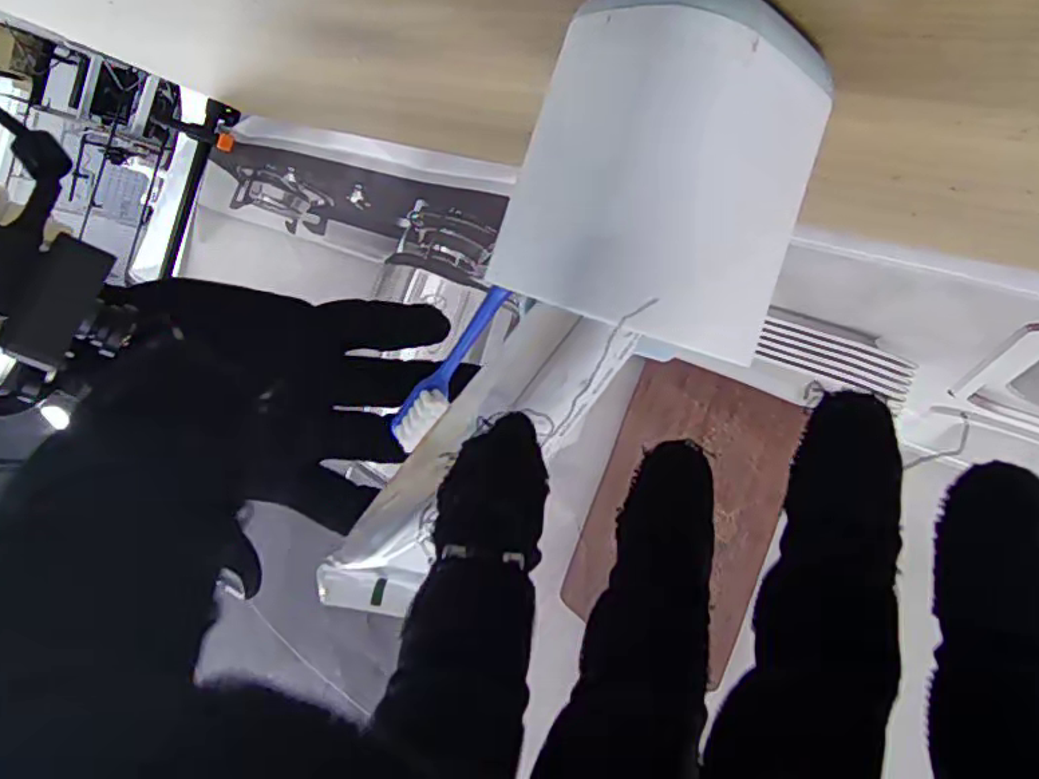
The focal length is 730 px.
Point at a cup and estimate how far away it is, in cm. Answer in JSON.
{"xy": [672, 162], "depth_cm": 22.4}
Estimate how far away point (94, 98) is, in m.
4.247
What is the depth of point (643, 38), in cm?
22.7
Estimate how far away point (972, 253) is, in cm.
48.4
